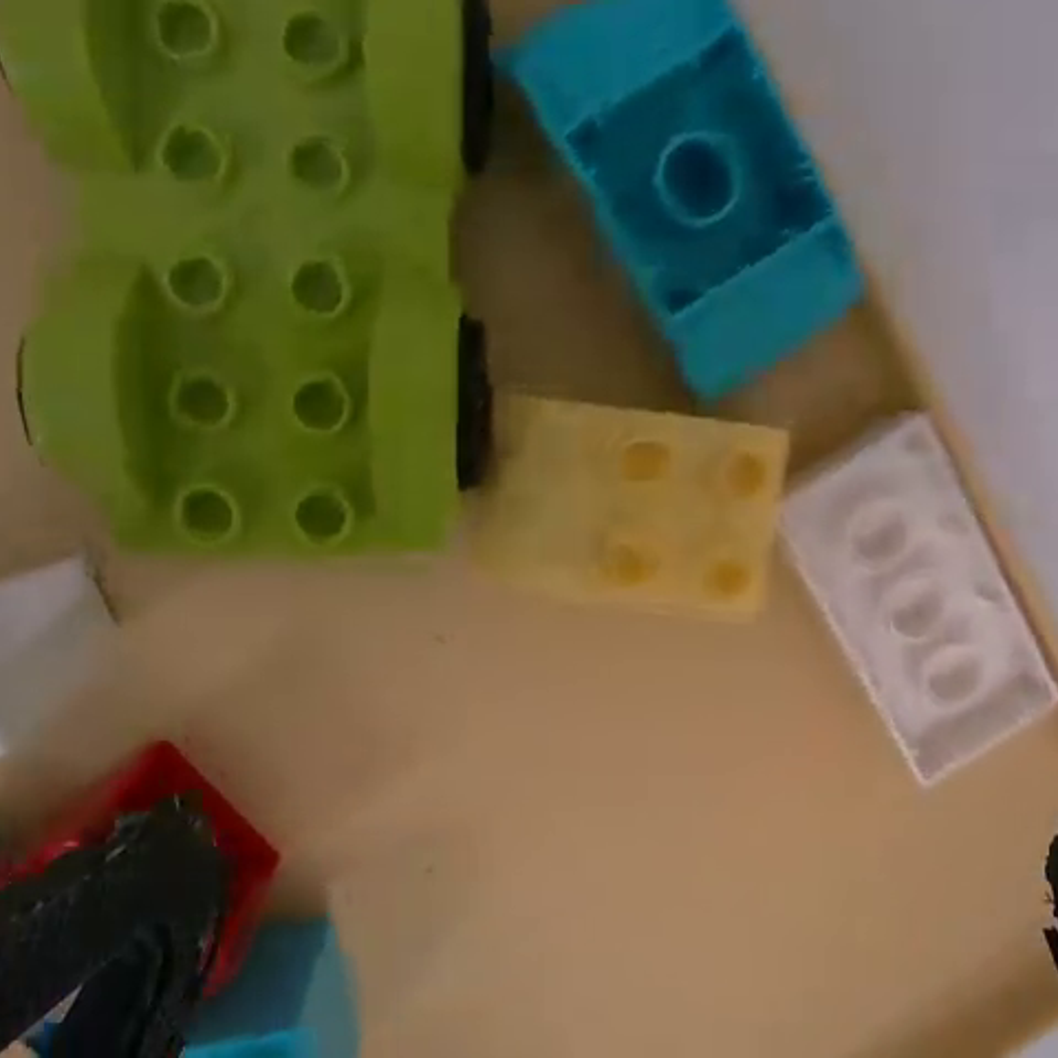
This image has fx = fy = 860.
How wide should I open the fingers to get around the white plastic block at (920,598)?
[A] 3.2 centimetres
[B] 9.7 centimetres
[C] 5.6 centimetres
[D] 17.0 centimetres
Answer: A
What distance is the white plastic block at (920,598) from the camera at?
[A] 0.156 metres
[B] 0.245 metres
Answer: A
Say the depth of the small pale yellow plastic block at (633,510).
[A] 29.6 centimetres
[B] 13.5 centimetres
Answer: B
